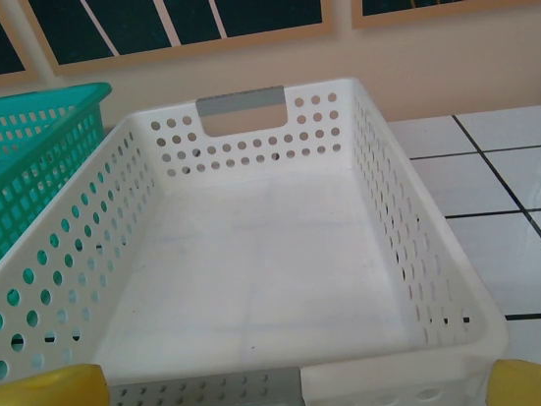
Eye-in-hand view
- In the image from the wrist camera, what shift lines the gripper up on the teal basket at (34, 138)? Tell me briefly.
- Go 175 millimetres left and 18 millimetres up.
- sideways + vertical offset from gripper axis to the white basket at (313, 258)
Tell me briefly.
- Move 15 millimetres right and 64 millimetres down.
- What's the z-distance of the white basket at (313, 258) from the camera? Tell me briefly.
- Maybe 280 millimetres.
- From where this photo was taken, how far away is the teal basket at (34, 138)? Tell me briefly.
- Looks like 260 millimetres.
